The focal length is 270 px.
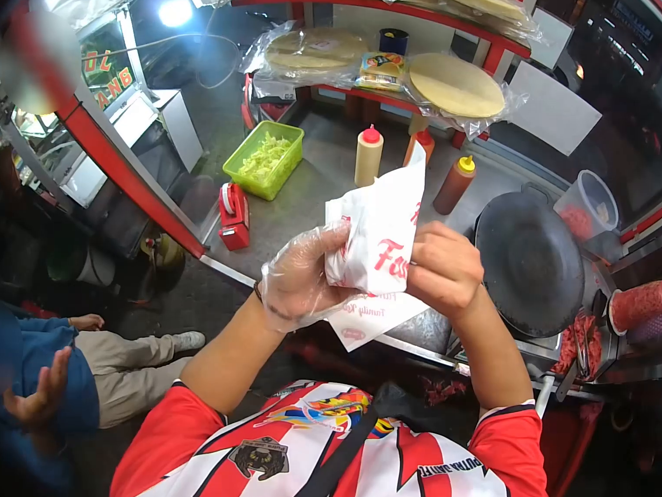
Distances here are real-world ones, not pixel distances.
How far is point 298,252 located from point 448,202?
514 millimetres

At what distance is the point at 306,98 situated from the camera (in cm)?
85.5

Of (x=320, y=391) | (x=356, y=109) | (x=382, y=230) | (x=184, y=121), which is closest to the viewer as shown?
(x=382, y=230)

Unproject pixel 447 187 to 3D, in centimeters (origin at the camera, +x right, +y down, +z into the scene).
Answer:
(28.1, -14.8, 59.6)

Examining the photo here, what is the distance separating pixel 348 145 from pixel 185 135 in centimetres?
142.1

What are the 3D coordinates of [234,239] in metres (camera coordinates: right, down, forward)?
(-0.231, -0.021, 0.615)

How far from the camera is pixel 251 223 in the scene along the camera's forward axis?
70.5 cm

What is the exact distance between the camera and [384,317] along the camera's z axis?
585mm

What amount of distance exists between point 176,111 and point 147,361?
152.7cm

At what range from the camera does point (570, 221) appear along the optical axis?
625 mm

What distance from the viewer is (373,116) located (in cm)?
80.5

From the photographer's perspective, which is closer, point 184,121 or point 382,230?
point 382,230

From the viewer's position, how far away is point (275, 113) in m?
1.15

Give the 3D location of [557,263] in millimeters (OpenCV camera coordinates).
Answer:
(531, 34, 462)

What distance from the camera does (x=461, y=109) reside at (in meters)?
0.41

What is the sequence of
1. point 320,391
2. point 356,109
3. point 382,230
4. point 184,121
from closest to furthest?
1. point 382,230
2. point 320,391
3. point 356,109
4. point 184,121

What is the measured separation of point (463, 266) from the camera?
208 mm

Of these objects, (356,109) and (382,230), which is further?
(356,109)

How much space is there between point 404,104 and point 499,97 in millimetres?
219

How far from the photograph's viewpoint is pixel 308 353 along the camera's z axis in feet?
3.38

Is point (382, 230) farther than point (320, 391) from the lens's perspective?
No

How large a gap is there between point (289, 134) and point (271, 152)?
0.244ft

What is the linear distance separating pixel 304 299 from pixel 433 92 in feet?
1.46
